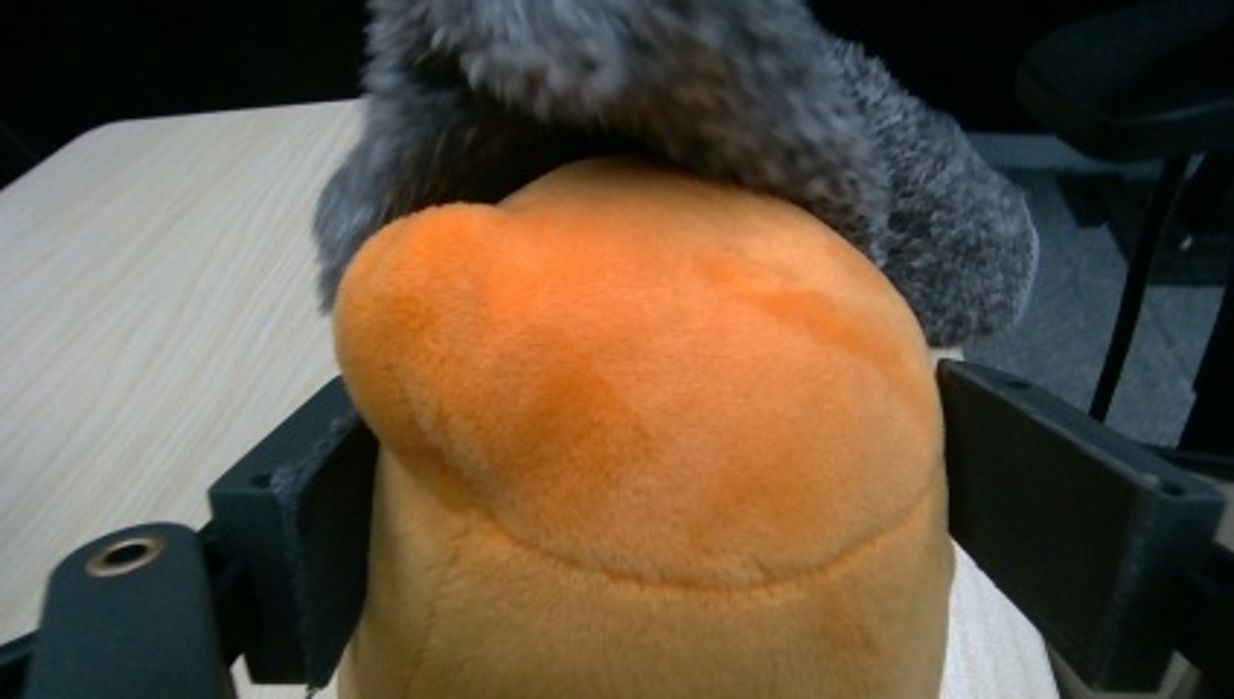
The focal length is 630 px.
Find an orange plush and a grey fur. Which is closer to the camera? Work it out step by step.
Orange plush: at (635, 356), depth ≈ 6.1 cm
Grey fur: at (516, 85), depth ≈ 8.4 cm
Depths: 6.1 < 8.4
Closer: orange plush
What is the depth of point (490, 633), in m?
0.06
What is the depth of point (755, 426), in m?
0.06
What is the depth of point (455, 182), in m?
0.10
